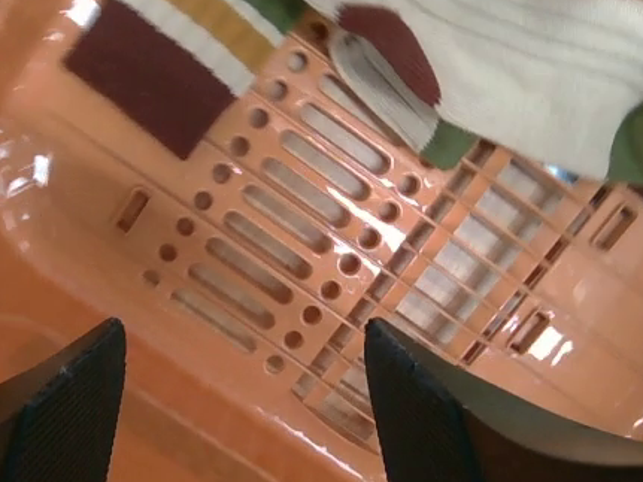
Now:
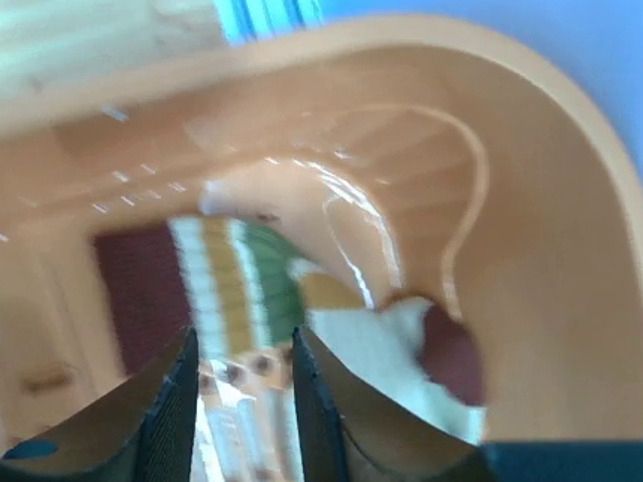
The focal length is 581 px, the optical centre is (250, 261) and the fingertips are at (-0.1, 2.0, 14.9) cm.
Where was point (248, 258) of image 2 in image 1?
out of view
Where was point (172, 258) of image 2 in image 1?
[138, 23]
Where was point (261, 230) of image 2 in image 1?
out of view
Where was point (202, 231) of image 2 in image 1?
out of view
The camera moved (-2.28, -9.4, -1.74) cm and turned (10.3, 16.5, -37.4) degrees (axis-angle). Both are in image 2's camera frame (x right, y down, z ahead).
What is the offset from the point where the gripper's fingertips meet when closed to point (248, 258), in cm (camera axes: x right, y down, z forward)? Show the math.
Same point in image 1: out of view, so can't triangulate
Estimated depth ≈ 27.9 cm
Right of the camera = (x - centre x) × depth / focal length = (248 - 250) × 27.9 / 581 = -0.1 cm
Down from the camera = (y - centre y) × depth / focal length = (258 - 261) × 27.9 / 581 = -0.1 cm
From the fingertips = (right, down, depth) - fingertips = (-0.1, -0.1, 27.9) - (-0.1, 2.0, 14.9) = (0.0, -2.1, 13.0) cm
Is that point where the fingertips would close? no
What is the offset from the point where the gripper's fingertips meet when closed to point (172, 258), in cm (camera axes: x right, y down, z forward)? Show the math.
Same point in image 1: (138, 23)
Lens distortion: small
Corrected for the turn = (138, 23) rotated by (-10.3, -16.5, 37.4) degrees = (117, 51)
Parallax in y = 51 - 258 = -207 px
Pixels from centre = 51 - 261 = -210 px
Depth = (focal length × move down - pixels from centre × move ahead) / parallax = (581 × (-9.4) - (-210) × (-1.74)) / (-207) = (-5461.4 - 365.4) / (-207) = -5826.8 / (-207) = 28.1 cm
Right of the camera = (x - centre x) × depth / focal length = (172 - 250) × 28.1 / 581 = -3.8 cm
Down from the camera = (y - centre y) × depth / focal length = (258 - 261) × 28.1 / 581 = -0.1 cm
From the fingertips = (right, down, depth) - fingertips = (-3.8, -0.1, 28.1) - (-0.1, 2.0, 14.9) = (-3.7, -2.1, 13.2) cm
Is that point where the fingertips would close? no
